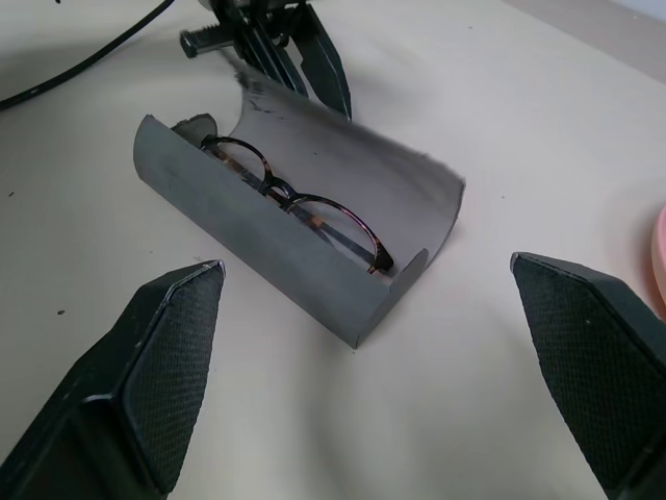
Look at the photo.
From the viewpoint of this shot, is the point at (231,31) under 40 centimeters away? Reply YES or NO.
YES
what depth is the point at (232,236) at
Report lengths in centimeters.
19.6 centimeters
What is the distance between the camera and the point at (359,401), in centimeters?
16.1 centimeters
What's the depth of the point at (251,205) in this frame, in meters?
0.186 meters
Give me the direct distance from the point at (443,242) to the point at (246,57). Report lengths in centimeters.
16.7 centimeters
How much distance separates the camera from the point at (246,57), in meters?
0.257 meters
